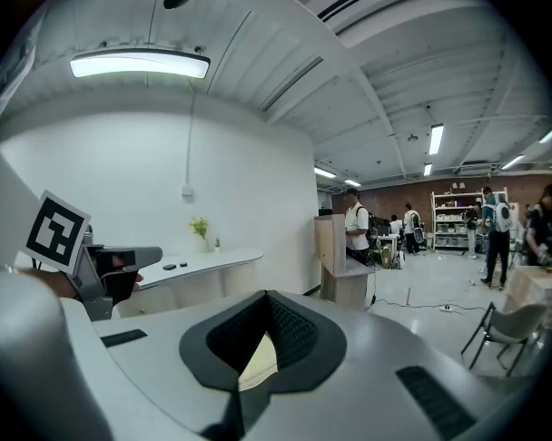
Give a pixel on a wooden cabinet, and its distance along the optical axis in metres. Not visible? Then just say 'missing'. <331, 245>, 1.3 m
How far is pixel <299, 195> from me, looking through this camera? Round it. ~2.0 m
